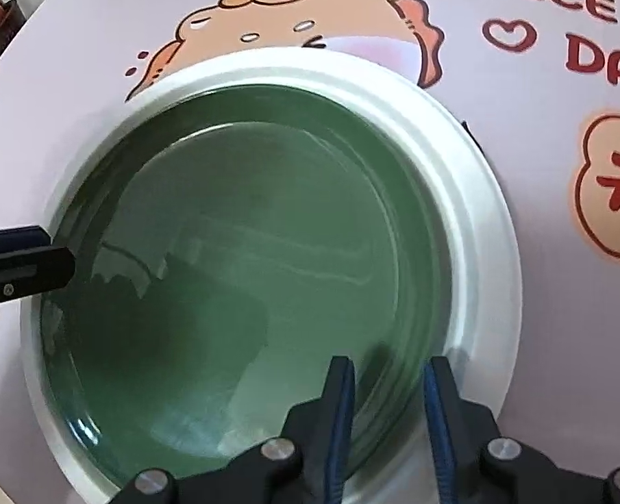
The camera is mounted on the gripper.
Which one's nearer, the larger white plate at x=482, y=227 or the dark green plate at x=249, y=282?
The larger white plate
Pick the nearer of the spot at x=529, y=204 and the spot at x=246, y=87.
The spot at x=529, y=204
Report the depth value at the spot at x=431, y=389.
Approx. 10.2 cm
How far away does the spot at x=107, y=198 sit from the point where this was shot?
Approx. 19.0 cm
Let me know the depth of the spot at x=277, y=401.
Approx. 14.0 cm
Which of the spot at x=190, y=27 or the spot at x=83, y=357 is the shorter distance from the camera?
The spot at x=83, y=357
